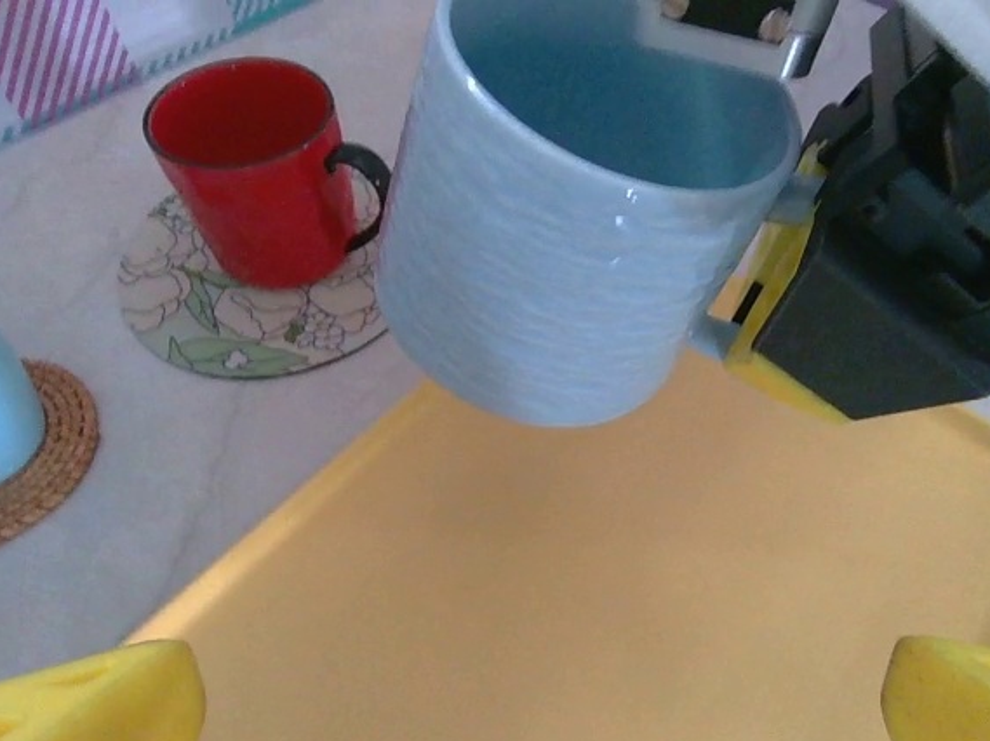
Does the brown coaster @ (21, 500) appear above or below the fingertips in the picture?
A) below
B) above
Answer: B)
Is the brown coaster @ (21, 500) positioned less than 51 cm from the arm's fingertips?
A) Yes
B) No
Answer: A)
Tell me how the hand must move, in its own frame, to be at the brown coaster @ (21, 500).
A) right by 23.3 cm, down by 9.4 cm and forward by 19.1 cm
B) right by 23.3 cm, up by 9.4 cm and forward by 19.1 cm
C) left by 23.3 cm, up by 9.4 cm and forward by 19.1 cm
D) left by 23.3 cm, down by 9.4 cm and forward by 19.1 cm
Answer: D)
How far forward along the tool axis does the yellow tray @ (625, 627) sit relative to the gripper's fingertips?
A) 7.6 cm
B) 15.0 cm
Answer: B)
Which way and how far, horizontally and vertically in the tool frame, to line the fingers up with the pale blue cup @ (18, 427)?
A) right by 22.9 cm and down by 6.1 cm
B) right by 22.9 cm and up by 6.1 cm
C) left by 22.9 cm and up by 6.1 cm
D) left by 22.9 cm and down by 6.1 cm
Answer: D)
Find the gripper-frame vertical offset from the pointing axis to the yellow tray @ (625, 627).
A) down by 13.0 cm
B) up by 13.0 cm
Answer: A)
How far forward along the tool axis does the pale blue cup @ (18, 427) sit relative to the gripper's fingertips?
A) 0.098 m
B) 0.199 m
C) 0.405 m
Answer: B)
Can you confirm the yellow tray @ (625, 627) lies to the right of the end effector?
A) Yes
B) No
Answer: A)
